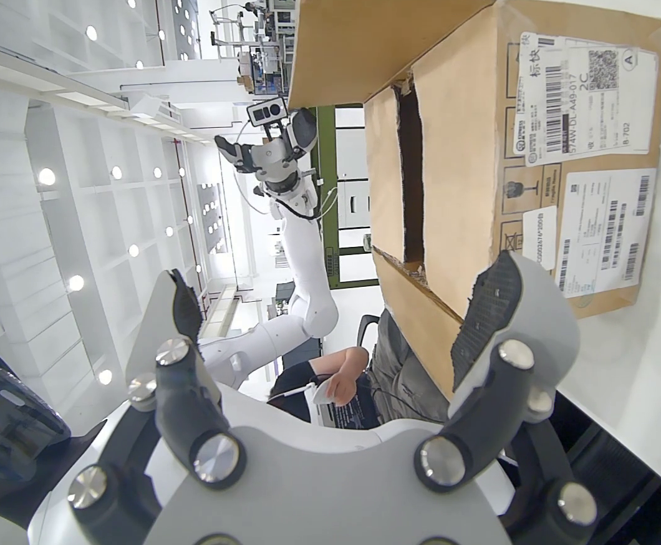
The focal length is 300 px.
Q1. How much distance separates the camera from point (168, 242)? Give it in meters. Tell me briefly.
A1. 6.77 meters from the camera.

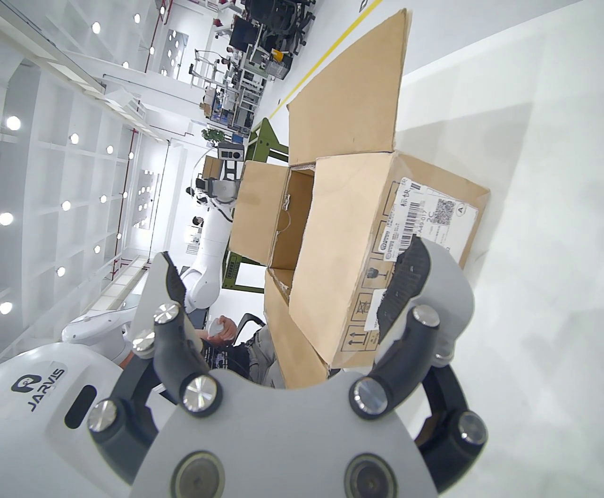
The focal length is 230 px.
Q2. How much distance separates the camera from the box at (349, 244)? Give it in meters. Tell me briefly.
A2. 0.24 meters from the camera.

